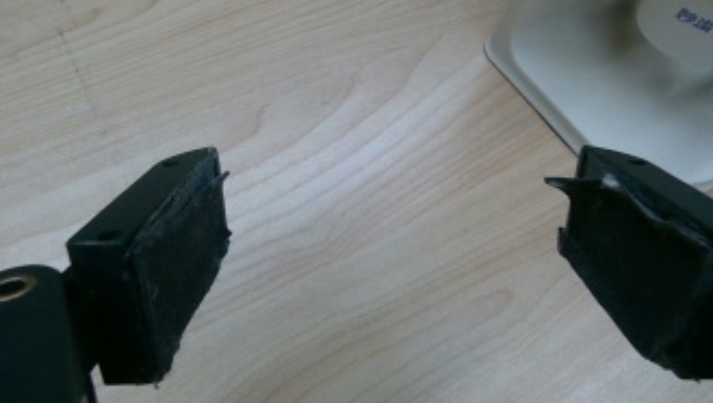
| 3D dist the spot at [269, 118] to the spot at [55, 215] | 10.0 centimetres. |
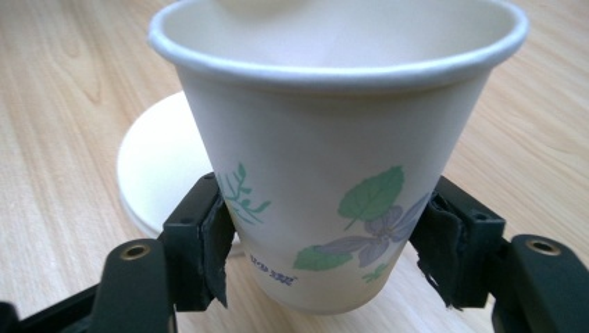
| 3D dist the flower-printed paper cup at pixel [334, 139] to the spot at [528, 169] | 19.6 centimetres. |
